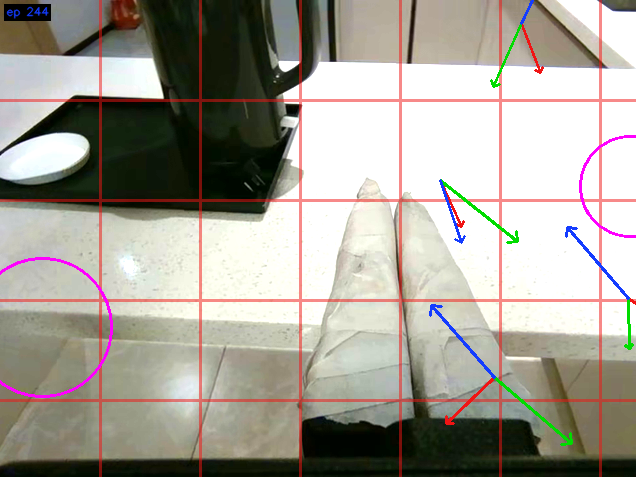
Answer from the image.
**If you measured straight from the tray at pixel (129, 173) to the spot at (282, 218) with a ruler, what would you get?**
About 19.3 cm

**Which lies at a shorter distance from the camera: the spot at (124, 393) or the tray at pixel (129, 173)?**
The tray at pixel (129, 173)

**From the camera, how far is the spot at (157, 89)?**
About 66.0 cm

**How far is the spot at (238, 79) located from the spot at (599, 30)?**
About 83.9 cm

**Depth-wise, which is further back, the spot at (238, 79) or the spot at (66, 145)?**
The spot at (66, 145)

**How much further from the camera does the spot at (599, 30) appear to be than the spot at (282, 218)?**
About 40.6 cm

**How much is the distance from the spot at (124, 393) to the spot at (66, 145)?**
About 89.7 cm

